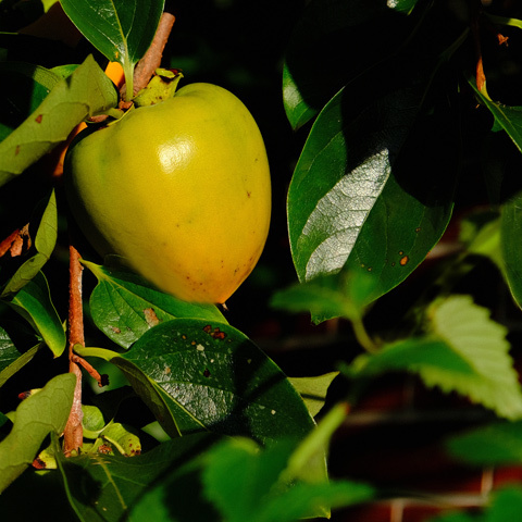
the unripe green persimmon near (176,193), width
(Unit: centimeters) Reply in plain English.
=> The unripe green persimmon near (176,193) is roughly 6.5 cm across.
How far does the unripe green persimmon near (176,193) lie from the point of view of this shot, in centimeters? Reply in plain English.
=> From the lens, the unripe green persimmon near (176,193) is about 33.6 cm away.
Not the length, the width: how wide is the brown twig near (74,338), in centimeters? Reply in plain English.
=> To fit around the brown twig near (74,338), the fingers should spread 0.5 cm.
